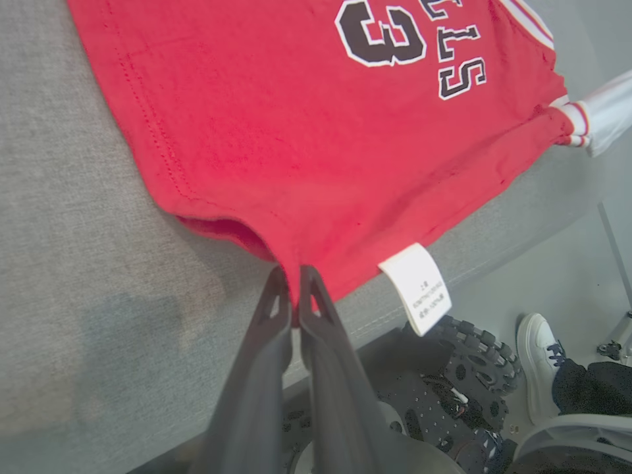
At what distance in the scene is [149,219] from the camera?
145mm

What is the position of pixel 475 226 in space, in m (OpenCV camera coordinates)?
(0.130, -0.009, 0.270)

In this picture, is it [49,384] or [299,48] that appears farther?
[299,48]

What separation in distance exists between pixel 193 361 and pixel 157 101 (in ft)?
0.404

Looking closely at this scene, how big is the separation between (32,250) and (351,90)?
19.3 centimetres

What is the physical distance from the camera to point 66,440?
0.120 metres

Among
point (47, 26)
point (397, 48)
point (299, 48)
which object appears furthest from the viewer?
point (397, 48)

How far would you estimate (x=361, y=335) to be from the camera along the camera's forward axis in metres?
0.203

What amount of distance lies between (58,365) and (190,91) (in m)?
0.135

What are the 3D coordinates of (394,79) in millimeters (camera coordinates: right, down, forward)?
(55, -112, 238)

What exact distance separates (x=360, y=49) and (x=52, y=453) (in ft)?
0.897

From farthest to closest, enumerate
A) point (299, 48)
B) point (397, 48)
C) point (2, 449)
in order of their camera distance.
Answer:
point (397, 48) → point (299, 48) → point (2, 449)

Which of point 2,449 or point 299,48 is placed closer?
point 2,449

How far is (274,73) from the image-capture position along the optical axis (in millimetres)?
184

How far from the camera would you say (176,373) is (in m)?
0.146

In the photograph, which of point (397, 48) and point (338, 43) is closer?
point (338, 43)

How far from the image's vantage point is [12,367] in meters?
0.112

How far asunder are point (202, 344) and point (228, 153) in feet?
0.314

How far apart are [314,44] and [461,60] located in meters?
0.141

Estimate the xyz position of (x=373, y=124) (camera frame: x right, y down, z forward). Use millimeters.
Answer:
(38, -75, 223)

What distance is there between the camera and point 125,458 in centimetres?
13.1

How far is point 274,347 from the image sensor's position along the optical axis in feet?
0.240

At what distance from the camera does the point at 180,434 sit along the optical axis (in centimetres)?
14.4
